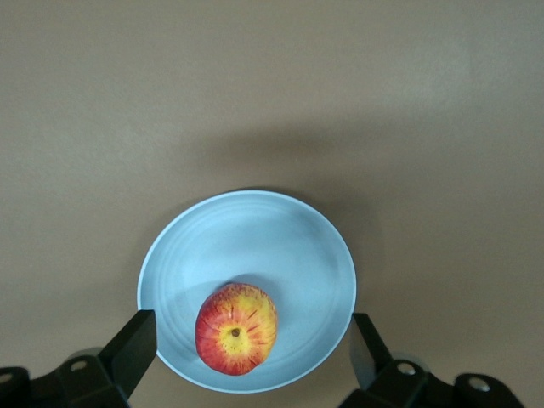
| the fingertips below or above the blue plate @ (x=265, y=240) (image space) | below |
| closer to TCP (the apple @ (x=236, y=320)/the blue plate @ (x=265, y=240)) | apple |
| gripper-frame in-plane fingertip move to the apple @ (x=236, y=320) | left 2.0 cm / down 3.7 cm |
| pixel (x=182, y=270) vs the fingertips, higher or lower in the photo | higher |
